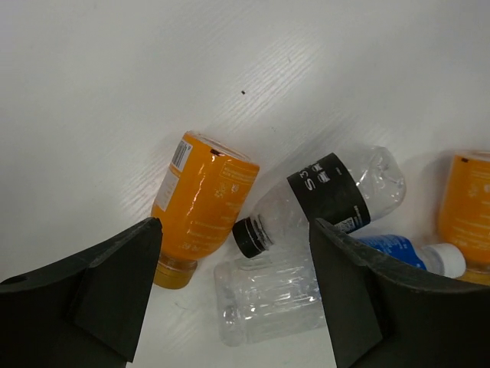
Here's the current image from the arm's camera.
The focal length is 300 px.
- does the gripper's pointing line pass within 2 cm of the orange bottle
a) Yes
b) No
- b
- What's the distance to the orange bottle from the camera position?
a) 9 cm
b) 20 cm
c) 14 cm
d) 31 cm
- b
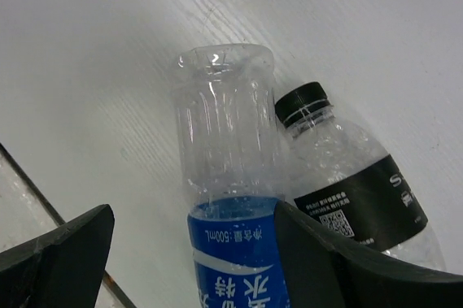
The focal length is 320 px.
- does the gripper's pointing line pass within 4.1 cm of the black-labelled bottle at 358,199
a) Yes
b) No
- b
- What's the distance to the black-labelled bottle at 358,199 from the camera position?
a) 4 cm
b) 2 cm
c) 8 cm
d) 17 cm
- d
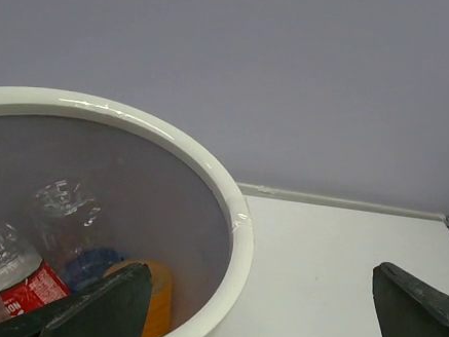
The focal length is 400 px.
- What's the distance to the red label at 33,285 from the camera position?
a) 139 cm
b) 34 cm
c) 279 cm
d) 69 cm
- b
